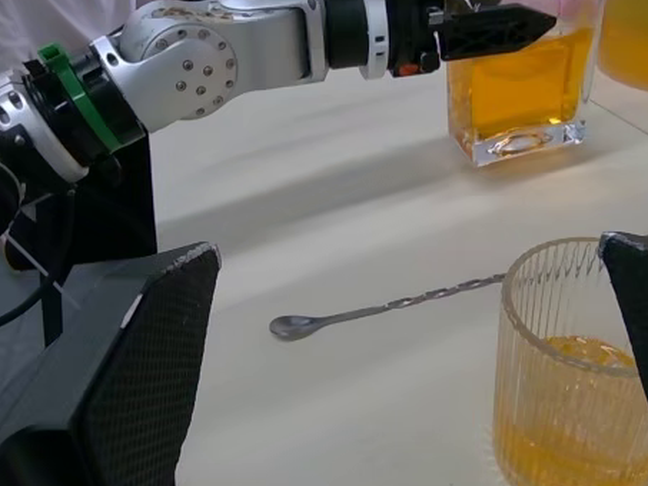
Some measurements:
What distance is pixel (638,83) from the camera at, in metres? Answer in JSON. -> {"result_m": 0.494}
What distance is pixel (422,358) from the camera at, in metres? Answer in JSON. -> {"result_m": 0.295}
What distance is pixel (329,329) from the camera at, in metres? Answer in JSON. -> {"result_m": 0.319}
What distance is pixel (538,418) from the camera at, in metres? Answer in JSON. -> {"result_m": 0.197}
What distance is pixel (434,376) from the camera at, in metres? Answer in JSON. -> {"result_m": 0.285}
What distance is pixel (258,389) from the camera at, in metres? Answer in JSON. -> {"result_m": 0.293}
